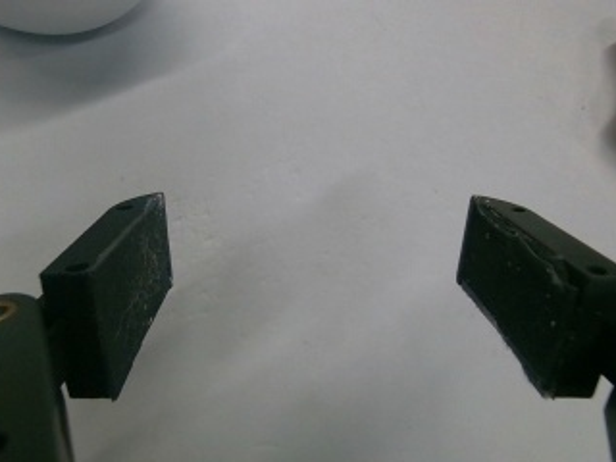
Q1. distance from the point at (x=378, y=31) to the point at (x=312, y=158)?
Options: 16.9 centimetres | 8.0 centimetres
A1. 8.0 centimetres

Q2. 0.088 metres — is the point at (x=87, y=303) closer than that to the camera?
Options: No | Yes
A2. Yes

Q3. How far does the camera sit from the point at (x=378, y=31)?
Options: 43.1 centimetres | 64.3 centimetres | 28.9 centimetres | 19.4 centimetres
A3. 19.4 centimetres

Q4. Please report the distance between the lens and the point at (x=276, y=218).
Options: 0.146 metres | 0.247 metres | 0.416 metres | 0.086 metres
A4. 0.146 metres

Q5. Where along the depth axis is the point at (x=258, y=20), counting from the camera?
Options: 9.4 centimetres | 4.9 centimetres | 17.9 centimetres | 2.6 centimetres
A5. 17.9 centimetres

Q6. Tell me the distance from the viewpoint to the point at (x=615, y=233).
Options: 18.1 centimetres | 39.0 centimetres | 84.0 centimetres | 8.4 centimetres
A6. 18.1 centimetres

